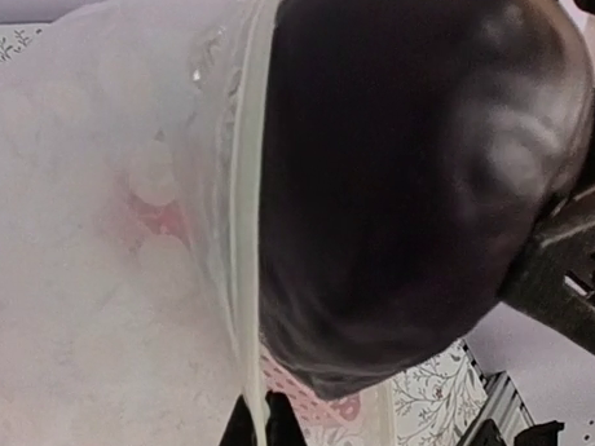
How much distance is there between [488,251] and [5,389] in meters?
0.336

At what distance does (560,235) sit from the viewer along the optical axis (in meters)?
0.066

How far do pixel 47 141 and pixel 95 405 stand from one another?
0.800ft

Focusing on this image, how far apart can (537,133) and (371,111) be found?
2.9cm

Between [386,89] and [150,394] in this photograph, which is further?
[150,394]

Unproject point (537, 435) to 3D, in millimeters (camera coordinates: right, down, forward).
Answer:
(286, 254, 433)

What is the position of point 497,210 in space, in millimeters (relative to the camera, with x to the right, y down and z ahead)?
(32, -2, 67)

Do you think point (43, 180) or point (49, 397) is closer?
point (49, 397)

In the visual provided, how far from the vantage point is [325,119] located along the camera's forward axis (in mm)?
80

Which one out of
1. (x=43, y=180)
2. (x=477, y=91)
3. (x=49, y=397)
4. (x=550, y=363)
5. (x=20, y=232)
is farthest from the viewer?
(x=550, y=363)

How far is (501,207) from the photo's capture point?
66 mm

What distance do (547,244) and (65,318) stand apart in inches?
14.00

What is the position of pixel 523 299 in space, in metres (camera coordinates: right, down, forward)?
(0.041, 0.014, 0.072)

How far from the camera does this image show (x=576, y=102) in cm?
6.5

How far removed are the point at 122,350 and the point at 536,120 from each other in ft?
1.188

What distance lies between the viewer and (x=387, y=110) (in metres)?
0.073

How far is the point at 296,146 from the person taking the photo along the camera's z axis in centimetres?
8.5

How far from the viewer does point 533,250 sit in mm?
66

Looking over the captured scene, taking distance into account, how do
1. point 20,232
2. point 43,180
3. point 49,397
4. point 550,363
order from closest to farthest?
point 49,397, point 20,232, point 43,180, point 550,363

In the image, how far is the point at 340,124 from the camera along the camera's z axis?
7.8 centimetres

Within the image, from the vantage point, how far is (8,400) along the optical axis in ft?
0.857
